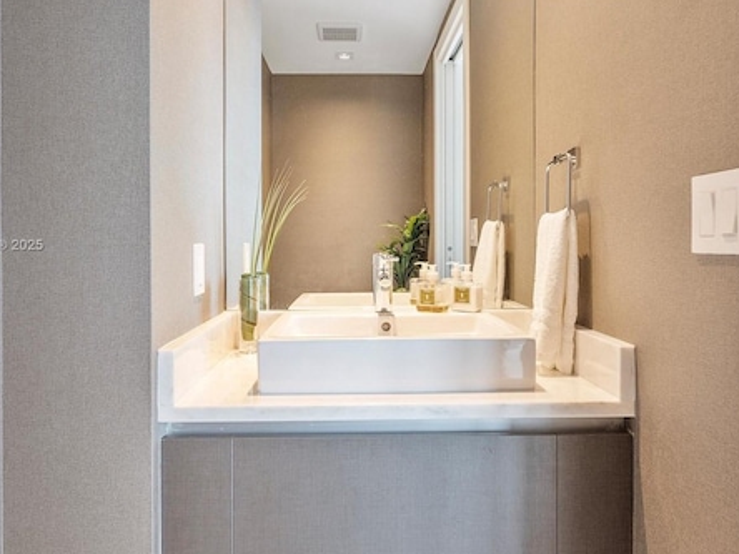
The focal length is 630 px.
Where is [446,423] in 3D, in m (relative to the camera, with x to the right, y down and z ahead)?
(0.13, 0.25, 1.11)

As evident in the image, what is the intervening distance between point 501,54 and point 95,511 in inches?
58.5

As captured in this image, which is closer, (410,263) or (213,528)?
(213,528)

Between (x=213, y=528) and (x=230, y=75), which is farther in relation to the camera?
(x=230, y=75)

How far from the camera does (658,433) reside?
102 cm

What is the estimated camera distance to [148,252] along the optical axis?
102cm

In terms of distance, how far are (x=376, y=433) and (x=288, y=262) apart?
2.32ft

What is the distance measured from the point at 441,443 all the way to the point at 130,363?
0.53 m

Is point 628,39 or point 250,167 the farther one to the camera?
point 250,167

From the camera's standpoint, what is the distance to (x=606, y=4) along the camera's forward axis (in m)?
1.15

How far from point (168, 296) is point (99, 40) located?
439 millimetres

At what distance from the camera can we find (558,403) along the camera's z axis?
110cm

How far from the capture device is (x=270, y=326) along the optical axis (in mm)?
1614

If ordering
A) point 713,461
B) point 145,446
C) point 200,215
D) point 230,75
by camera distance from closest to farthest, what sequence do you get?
point 713,461
point 145,446
point 200,215
point 230,75

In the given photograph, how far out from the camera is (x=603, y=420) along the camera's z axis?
1136 mm

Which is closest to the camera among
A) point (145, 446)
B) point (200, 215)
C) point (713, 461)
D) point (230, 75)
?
point (713, 461)

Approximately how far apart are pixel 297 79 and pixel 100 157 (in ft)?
2.72

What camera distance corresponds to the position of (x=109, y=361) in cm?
102

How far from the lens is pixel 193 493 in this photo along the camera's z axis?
3.55 feet

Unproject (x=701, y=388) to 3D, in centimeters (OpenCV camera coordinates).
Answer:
(46, 15, 89)

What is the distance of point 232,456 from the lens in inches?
42.7

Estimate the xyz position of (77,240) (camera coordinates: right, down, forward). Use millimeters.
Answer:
(-469, -60, 1010)

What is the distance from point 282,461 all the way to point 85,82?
2.30 feet
